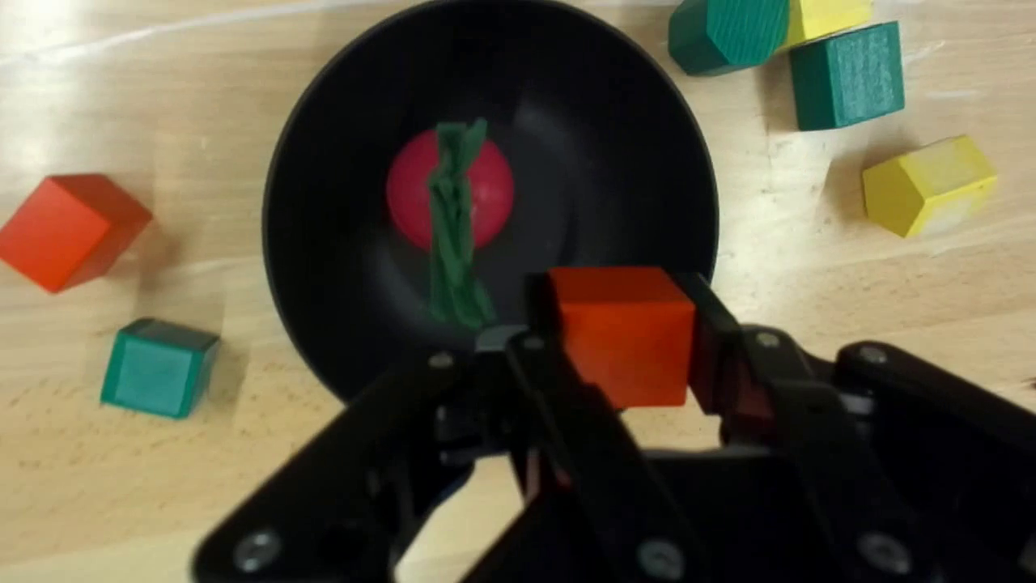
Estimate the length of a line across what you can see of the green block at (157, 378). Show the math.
Physical size ~ 3.9 cm
Edge pixels: (149, 413), (171, 322)
Apparent size = sqrt((171 - 149)**2 + (413 - 322)**2) = 94 px
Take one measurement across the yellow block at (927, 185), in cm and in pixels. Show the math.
Physical size ~ 4.0 cm
Edge pixels: (914, 151), (943, 225)
Apparent size = sqrt((943 - 914)**2 + (225 - 151)**2) = 79 px
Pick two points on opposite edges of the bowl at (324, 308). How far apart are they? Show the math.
Physical size ~ 15.9 cm
Edge pixels: (263, 243), (684, 100)
Apparent size = sqrt((684 - 263)**2 + (243 - 100)**2) = 445 px
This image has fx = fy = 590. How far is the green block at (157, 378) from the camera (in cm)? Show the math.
Depth = focal length * physical size / apparent size = 590 * 3.9 / 94 = 24.5 cm
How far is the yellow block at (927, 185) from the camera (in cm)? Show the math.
Depth = focal length * physical size / apparent size = 590 * 4.0 / 79 = 29.9 cm
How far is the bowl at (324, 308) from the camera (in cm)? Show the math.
Depth = focal length * physical size / apparent size = 590 * 15.9 / 445 = 21.1 cm
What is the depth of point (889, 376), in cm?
11.3
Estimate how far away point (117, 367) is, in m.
0.244
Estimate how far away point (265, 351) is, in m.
0.277
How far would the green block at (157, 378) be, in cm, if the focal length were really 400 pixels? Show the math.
Depth = focal length * physical size / apparent size = 400 * 3.9 / 94 = 16.6 cm
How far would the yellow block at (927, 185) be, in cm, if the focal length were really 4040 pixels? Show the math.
Depth = focal length * physical size / apparent size = 4040 * 4.0 / 79 = 204.6 cm
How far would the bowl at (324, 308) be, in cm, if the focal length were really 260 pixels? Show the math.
Depth = focal length * physical size / apparent size = 260 * 15.9 / 445 = 9.3 cm
